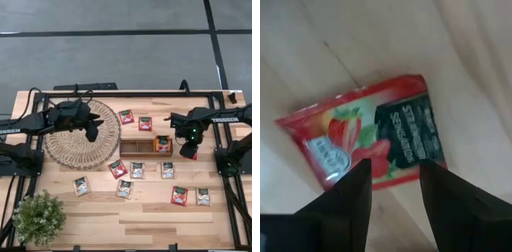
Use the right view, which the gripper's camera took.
To grab the red sachet at (x=370, y=143), do I steer left or right? Left
